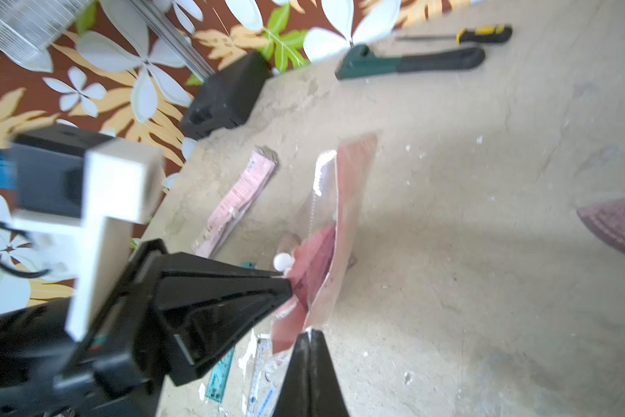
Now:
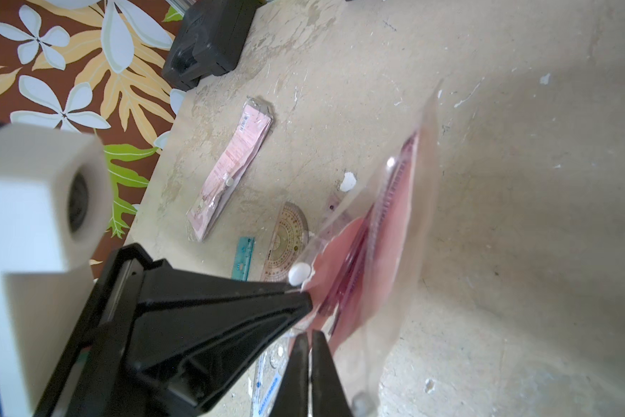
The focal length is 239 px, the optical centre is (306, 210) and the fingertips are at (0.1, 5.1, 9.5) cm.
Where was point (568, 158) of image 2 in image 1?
[498, 192]
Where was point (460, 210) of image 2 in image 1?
[426, 232]
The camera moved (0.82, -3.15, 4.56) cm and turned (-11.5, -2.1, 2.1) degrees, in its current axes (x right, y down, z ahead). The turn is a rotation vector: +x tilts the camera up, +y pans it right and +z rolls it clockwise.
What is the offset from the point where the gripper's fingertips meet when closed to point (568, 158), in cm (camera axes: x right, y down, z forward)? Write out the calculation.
In image 1: (498, 192)
Lens distortion: small
Corrected for the turn = (498, 192) rotated by (11.5, 2.1, -2.1) degrees = (519, 133)
Parallax in x = 519 - 568 = -49 px
Pixels from centre = 519 - 306 = 213 px
Depth = (focal length * move right - pixels from centre * move ahead) / parallax = (239 * 0.82 - 213 * 4.56) / (-49) = (195.98 - 971.28) / (-49) = -775.3 / (-49) = 15.8 cm
Right of the camera ~ 17.4 cm
Down from the camera ~ -3.2 cm
From the fingertips = (right, down, depth) - fingertips = (17.4, -3.2, 15.8) - (0.1, 5.1, 9.5) = (17.3, -8.3, 6.3) cm
Between the fingers? no
